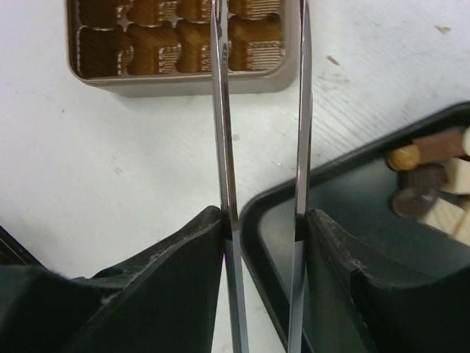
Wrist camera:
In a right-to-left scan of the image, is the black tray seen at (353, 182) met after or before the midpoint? before
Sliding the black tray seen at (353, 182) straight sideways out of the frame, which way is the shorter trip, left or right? right
